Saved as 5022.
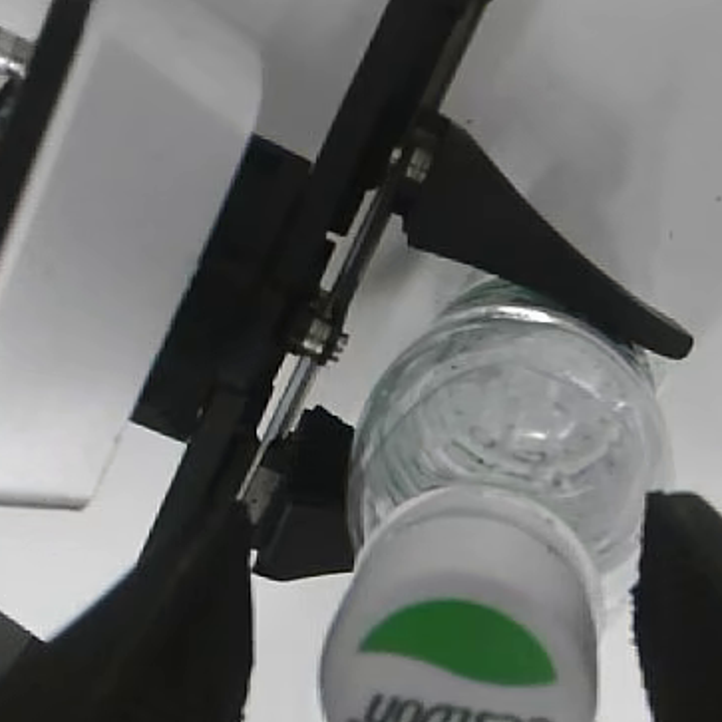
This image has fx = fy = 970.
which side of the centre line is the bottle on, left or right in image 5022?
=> right
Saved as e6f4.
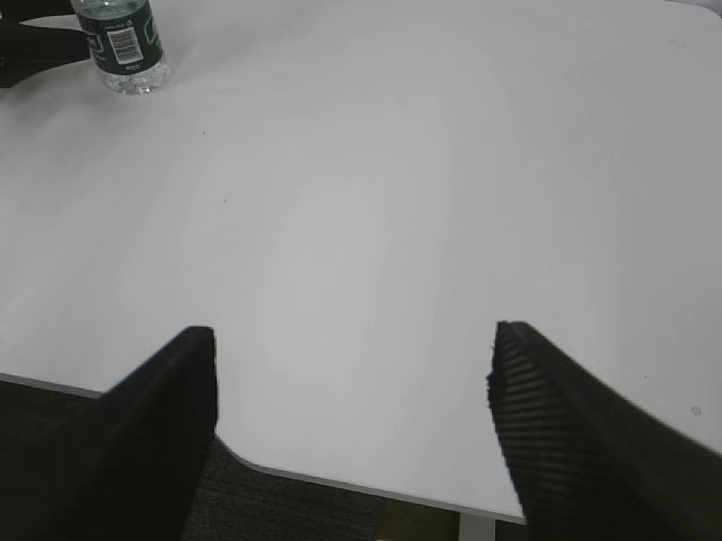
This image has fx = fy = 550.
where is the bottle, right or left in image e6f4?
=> left
